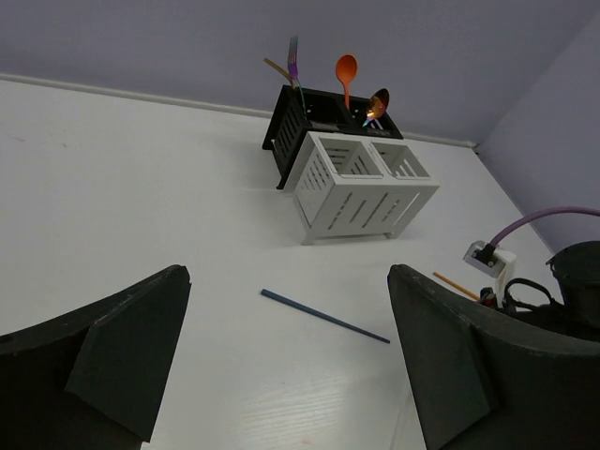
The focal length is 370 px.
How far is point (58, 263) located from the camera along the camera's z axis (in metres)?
0.409

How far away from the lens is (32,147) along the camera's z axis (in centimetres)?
49.6

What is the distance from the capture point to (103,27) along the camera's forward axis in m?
0.569

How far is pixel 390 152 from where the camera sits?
586 millimetres

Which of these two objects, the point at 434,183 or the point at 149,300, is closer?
the point at 149,300

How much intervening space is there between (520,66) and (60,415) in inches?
40.34

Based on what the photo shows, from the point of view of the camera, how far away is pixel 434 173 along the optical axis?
0.820 meters

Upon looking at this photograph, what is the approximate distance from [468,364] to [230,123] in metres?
0.666

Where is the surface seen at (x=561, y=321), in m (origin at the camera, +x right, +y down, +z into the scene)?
(0.248, 0.087, 0.348)

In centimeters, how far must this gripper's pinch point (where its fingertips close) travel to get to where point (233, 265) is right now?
35.0

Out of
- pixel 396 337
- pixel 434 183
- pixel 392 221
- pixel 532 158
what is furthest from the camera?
pixel 532 158

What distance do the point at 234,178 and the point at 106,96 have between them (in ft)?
0.924

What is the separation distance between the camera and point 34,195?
45.3 centimetres

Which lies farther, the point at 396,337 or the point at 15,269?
the point at 396,337

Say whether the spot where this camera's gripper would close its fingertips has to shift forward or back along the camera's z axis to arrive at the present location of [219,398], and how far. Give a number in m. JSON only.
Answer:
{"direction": "forward", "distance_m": 0.230}

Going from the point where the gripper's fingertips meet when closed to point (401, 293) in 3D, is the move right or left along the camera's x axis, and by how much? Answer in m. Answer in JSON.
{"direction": "right", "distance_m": 0.042}

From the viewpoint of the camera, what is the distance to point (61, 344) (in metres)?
0.071

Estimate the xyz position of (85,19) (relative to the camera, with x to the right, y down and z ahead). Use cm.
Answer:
(-33.1, -32.2, 55.3)

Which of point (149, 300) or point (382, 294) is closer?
point (149, 300)

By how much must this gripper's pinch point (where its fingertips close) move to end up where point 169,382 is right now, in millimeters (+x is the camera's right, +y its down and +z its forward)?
(-131, 140, 223)

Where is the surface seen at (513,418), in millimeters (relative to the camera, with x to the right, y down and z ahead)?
(38, 34, 66)

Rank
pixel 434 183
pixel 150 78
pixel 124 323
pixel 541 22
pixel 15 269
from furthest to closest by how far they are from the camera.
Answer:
pixel 541 22, pixel 150 78, pixel 434 183, pixel 15 269, pixel 124 323

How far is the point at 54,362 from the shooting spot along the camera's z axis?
0.069m

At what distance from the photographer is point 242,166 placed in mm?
618

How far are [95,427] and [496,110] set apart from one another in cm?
106.7

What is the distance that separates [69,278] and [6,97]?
337mm

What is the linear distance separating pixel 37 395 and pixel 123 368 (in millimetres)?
31
